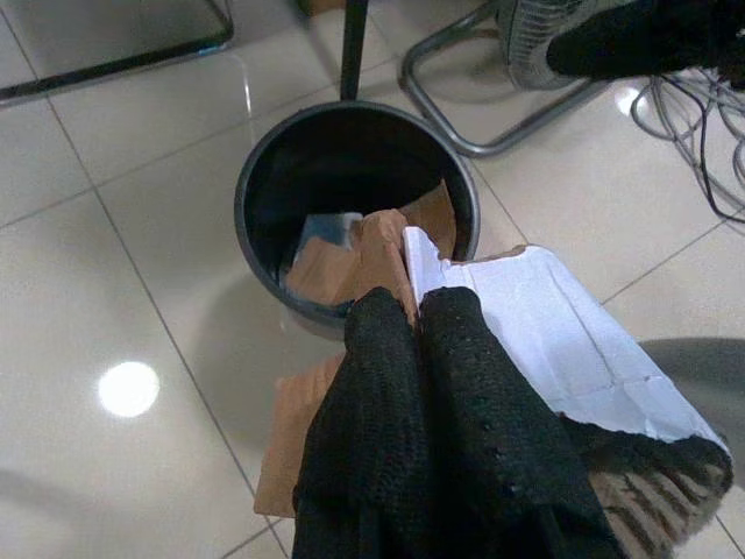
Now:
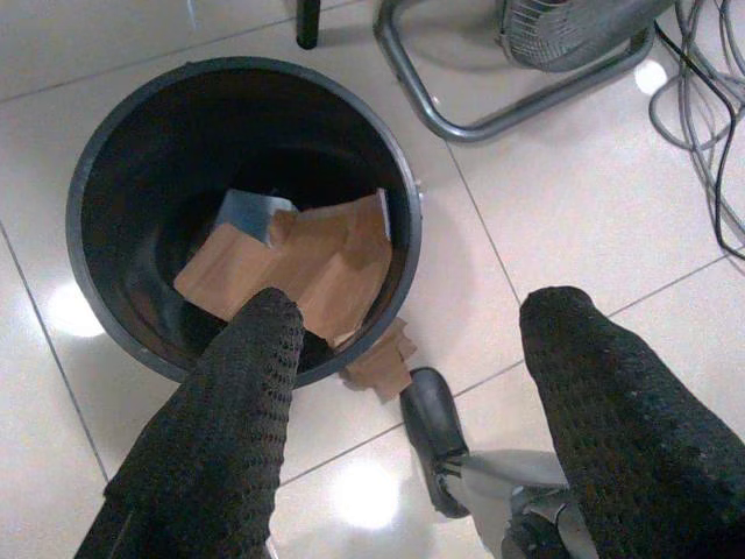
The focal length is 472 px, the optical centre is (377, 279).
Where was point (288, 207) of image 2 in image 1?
[360, 218]
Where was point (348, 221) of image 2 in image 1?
[414, 215]
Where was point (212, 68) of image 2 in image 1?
[316, 110]
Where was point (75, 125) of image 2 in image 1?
[181, 183]
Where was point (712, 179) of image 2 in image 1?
[697, 161]
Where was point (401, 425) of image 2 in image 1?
hidden
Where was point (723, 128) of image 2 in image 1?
[697, 120]
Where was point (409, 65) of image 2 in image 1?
[432, 105]
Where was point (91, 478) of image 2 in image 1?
[222, 459]
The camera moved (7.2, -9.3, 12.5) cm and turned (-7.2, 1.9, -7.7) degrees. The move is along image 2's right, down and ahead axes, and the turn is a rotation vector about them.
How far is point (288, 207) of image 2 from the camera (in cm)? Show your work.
Match in image 1: (360, 218)
Lens distortion: small
Without the rotation = (360, 218) rotated by (7.2, -1.9, 7.7) degrees = (356, 154)
Parallax in x = 356 − 288 = 68 px
Pixels from centre = 356 − 377 = -21 px
Depth = (focal length × move right − pixels from centre × move ahead) / parallax = (472 × 7.2 − (-21) × 12.5) / 68 = (3398.4 − (-262.5)) / 68 = 3660.9 / 68 = 53.8 cm
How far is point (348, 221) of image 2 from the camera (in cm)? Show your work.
Match in image 1: (414, 215)
Lens distortion: small
Without the rotation = (414, 215) rotated by (7.2, -1.9, 7.7) degrees = (411, 158)
Parallax in x = 411 − 348 = 63 px
Pixels from centre = 411 − 377 = 34 px
Depth = (focal length × move right − pixels from centre × move ahead) / parallax = (472 × 7.2 − 34 × 12.5) / 63 = (3398.4 − 425) / 63 = 2973.4 / 63 = 47.2 cm
